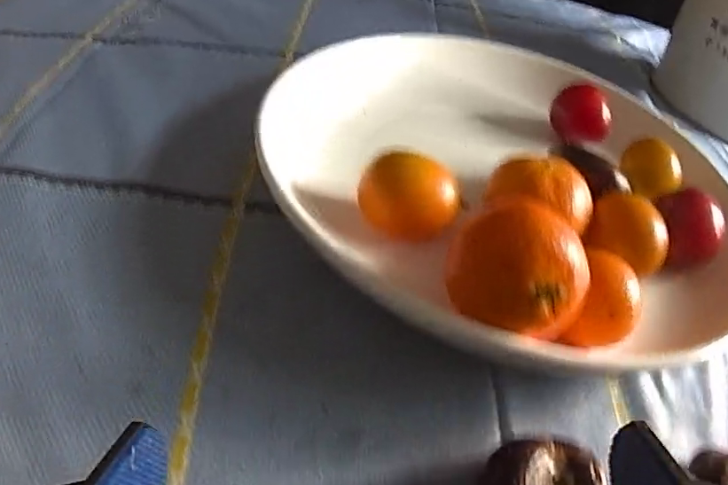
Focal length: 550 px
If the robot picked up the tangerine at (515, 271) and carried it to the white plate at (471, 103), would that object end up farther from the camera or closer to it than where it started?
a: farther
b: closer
a: farther
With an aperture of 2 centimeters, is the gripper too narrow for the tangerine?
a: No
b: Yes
b: Yes
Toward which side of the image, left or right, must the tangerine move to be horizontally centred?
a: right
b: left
b: left
